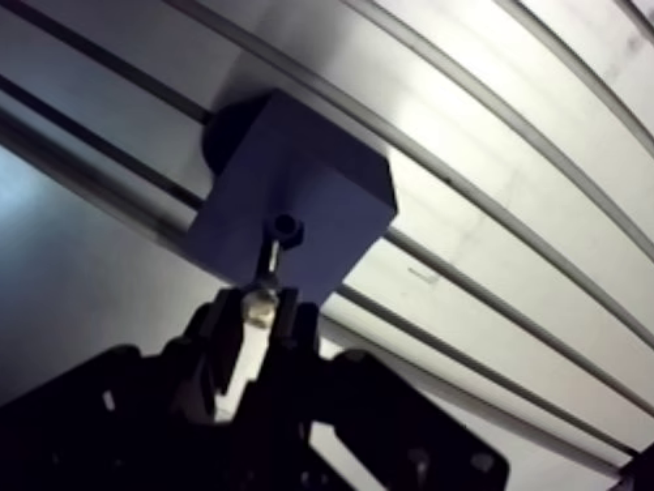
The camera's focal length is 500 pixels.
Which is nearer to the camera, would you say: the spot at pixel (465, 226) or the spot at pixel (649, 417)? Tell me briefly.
I'd say the spot at pixel (465, 226).
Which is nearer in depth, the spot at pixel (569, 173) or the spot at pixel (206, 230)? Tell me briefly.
The spot at pixel (206, 230) sits closer.
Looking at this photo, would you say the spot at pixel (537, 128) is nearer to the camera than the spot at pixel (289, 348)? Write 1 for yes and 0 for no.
0
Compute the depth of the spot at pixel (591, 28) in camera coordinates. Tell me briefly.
It's 0.231 m away.
